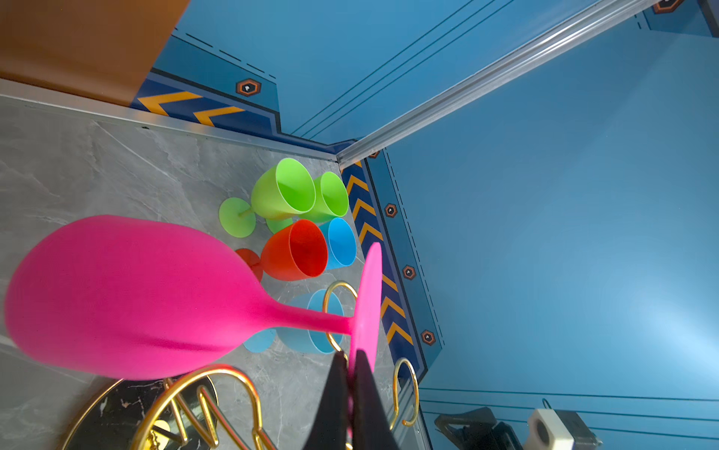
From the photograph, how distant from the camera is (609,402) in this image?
57.8 cm

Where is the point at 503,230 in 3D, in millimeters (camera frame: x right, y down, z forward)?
(405, 24, 666)

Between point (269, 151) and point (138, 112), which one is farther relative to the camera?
point (269, 151)

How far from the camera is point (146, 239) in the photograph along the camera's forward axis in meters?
0.126

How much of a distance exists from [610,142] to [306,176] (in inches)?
25.92

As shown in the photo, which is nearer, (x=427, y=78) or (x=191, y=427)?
(x=191, y=427)

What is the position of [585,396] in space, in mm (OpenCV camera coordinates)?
(559, 390, 599)

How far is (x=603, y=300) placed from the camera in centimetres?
57.1

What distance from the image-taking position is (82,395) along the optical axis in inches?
10.74

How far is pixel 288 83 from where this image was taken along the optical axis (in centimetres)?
47.5

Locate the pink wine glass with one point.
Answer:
(128, 297)

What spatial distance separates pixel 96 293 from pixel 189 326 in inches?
1.71

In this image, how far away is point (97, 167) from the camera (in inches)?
13.21

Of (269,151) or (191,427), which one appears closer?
(191,427)

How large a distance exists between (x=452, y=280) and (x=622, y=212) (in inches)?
15.53

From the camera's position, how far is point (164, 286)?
0.377 feet

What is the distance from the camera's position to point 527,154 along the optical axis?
62.7cm

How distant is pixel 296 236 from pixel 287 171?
4.00 inches
